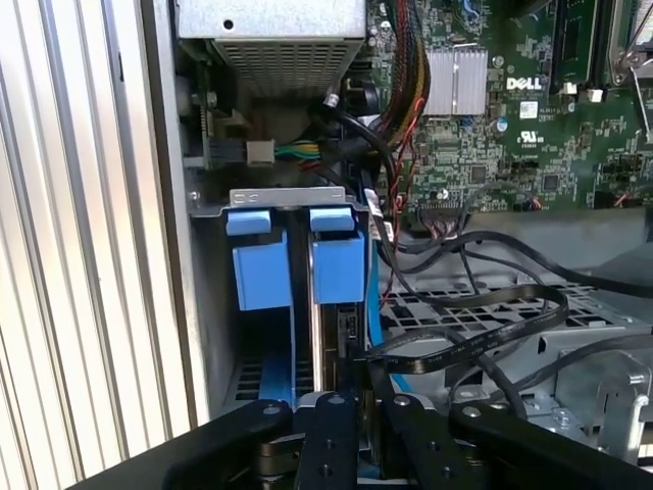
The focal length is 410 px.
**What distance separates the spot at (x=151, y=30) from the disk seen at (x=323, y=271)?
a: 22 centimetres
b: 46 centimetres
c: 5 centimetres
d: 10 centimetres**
d

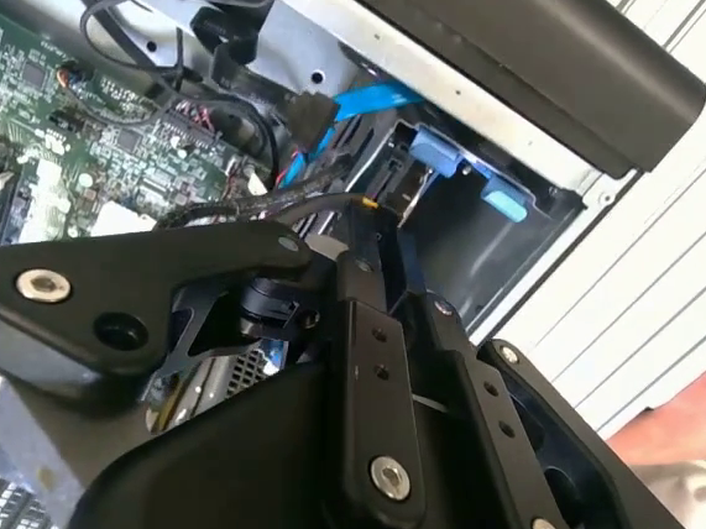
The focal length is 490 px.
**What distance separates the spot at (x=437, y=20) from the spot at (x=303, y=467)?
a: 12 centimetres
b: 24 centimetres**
a

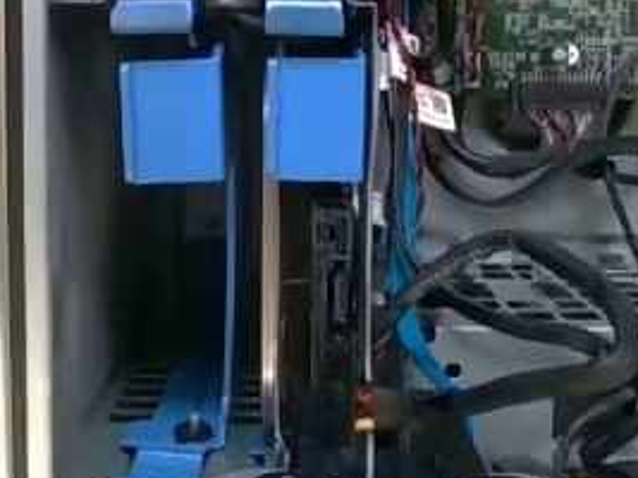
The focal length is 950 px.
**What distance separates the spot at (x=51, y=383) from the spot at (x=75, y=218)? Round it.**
4 centimetres

